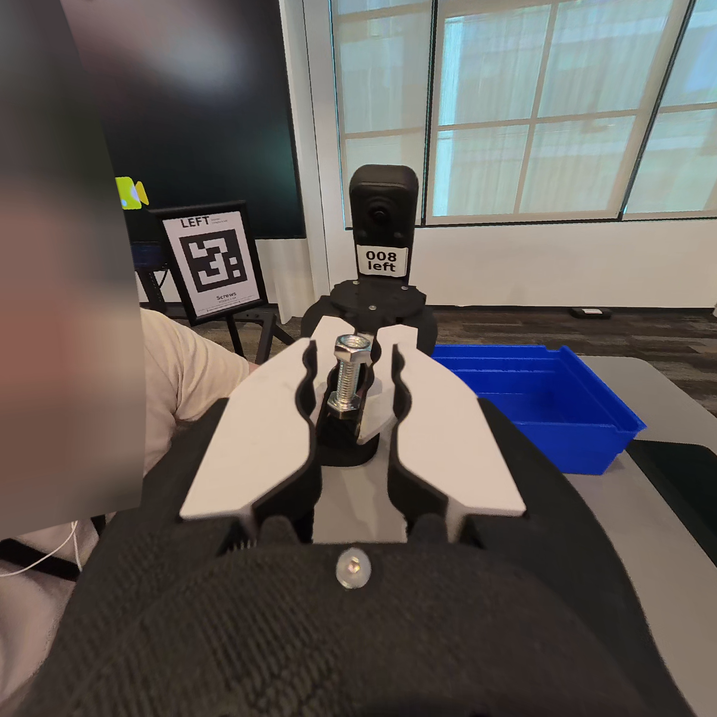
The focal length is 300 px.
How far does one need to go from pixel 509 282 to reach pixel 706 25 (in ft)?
5.87

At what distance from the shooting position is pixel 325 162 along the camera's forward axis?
2.48 m

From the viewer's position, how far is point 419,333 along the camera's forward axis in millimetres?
204

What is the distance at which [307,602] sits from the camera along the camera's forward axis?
0.152ft

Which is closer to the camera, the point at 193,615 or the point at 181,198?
the point at 193,615

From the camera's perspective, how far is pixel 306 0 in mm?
2043

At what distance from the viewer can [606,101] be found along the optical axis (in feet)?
6.84

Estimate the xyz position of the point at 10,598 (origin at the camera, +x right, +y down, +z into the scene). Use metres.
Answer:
(-0.275, 0.189, 0.237)

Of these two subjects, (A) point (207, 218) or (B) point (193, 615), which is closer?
(B) point (193, 615)

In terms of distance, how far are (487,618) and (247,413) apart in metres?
0.07

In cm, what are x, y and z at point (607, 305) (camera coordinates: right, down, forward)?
(216.0, -46.2, 261.1)

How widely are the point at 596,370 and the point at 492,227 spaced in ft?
7.35

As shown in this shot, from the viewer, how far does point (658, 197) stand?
227.2cm

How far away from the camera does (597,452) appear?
0.40 metres

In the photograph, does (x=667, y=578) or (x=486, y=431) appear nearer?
(x=486, y=431)

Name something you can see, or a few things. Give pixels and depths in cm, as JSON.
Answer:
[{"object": "bolt", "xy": [348, 378], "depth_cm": 14.6}, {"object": "nut", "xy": [352, 348], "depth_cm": 13.9}, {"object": "blue bin", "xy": [543, 407], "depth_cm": 55.1}]

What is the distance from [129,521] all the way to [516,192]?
3037 millimetres

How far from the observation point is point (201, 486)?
0.07 meters
